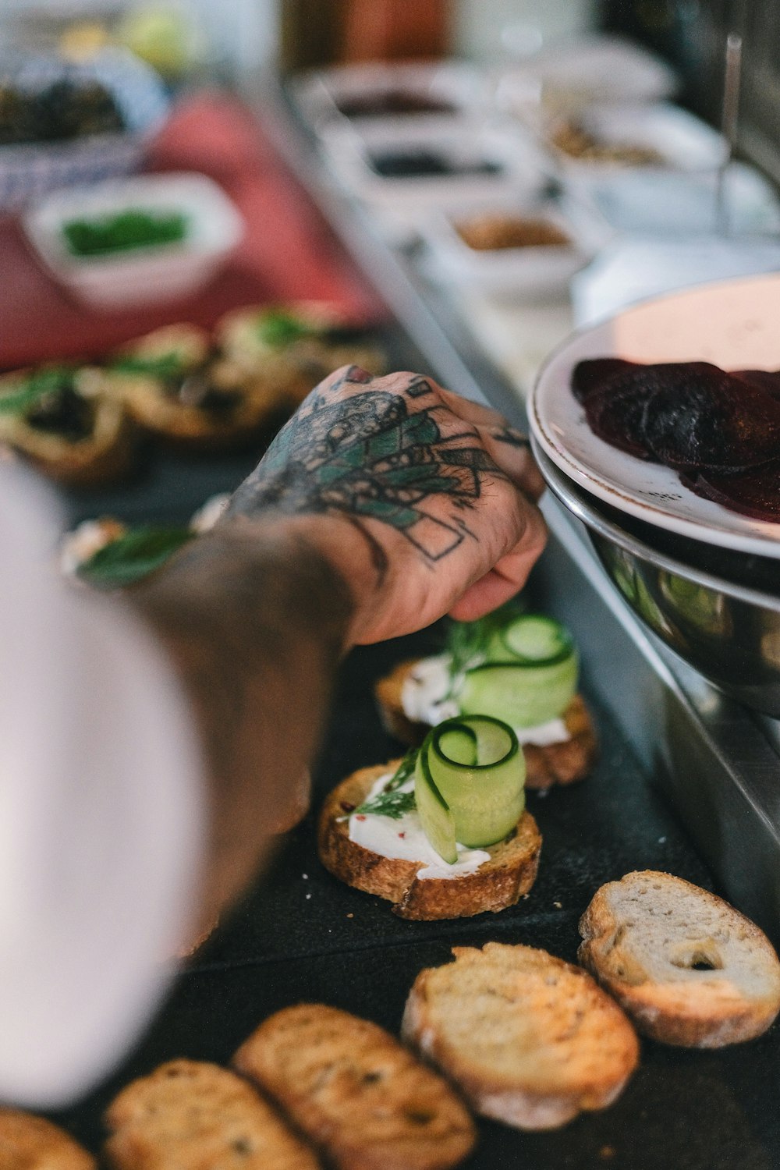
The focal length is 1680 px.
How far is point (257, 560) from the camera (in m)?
0.508
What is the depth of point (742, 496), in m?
0.543
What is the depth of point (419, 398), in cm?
58.7
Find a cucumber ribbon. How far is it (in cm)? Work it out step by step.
Pixel: (469, 784)
Edges: (452, 863), (482, 715)
Span in pixels = √((482 - 452)² + (863 - 715)²) = 151 px
Actual span ≈ 5.2 cm
Distance from the camera = focal length × actual span / span in pixels = 1680 × 5.2 / 151 = 57.9 cm
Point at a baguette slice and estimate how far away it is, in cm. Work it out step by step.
Pixel: (520, 1034)
Edges: (413, 990), (628, 1076)
Span in pixels = √((628 - 413)² + (1076 - 990)²) = 232 px
Actual span ≈ 7.3 cm
Distance from the camera = focal length × actual span / span in pixels = 1680 × 7.3 / 232 = 52.9 cm
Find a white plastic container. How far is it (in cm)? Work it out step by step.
Pixel: (444, 145)
Edges: (330, 161), (547, 168)
Span in pixels = √((547 - 330)² + (168 - 161)²) = 217 px
Actual span ≈ 14.0 cm
Distance from the camera = focal length × actual span / span in pixels = 1680 × 14.0 / 217 = 108.4 cm
